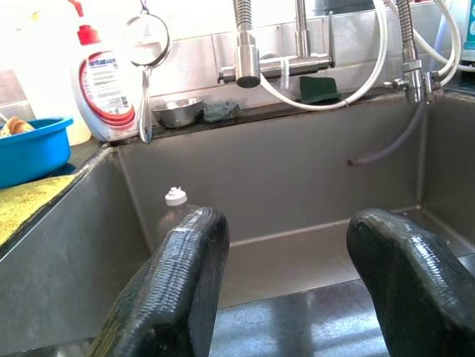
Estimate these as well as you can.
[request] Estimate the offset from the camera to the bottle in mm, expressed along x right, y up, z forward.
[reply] (-235, 164, 469)
